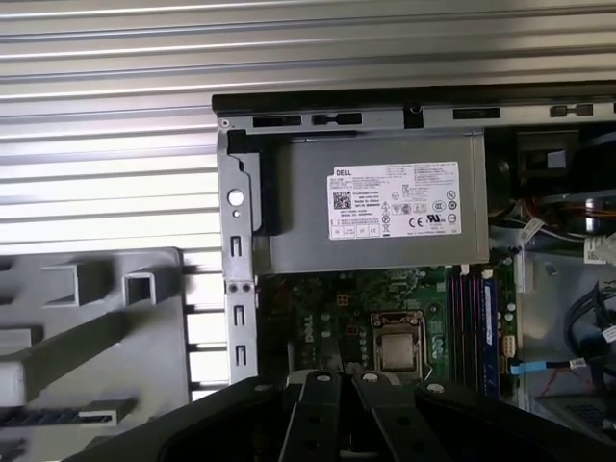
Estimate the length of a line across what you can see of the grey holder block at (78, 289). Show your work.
Actual size: about 3.8 cm
Edge pixels: (76, 263), (80, 305)
Apparent size = sqrt((80 - 76)^2 + (305 - 263)^2) = 42 px
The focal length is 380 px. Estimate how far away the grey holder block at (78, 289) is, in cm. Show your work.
Distance = focal length * actual size / apparent size = 380 * 3.8 / 42 = 34.4 cm
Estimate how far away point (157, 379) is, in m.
0.38
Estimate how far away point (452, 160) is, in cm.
22.3
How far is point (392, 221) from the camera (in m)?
0.22
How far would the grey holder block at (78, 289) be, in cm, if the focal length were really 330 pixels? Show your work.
Distance = focal length * actual size / apparent size = 330 * 3.8 / 42 = 29.9 cm
